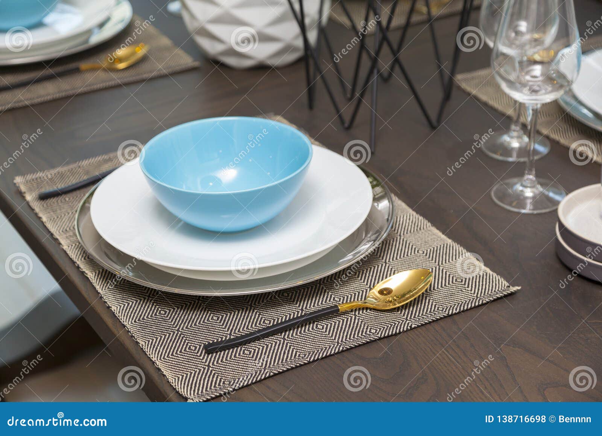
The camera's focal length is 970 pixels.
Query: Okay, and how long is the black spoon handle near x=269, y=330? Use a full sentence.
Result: The longest side of the black spoon handle near x=269, y=330 is approximately 11.8 cm.
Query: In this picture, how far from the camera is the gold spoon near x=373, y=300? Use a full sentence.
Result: The image puts the gold spoon near x=373, y=300 at a depth of 84.9 cm.
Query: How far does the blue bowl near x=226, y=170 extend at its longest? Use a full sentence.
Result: Judging from the image, the blue bowl near x=226, y=170 is about 16.0 cm long.
